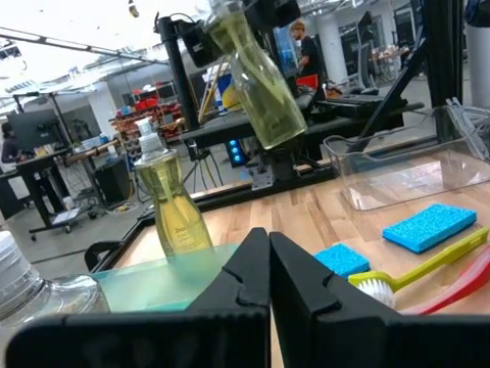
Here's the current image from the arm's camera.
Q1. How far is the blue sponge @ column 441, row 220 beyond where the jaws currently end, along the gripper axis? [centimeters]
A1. 29.7

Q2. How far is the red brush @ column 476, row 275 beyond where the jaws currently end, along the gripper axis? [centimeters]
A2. 17.4

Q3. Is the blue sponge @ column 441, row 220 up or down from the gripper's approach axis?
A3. down

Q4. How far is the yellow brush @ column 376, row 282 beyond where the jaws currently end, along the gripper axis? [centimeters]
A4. 17.4

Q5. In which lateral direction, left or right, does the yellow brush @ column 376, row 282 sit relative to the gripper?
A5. right

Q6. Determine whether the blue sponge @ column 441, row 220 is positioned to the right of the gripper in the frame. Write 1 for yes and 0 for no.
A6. 1

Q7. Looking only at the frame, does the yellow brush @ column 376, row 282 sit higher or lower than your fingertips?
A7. lower

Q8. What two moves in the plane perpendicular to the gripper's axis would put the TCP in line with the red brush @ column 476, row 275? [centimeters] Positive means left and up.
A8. [-21.7, -13.4]

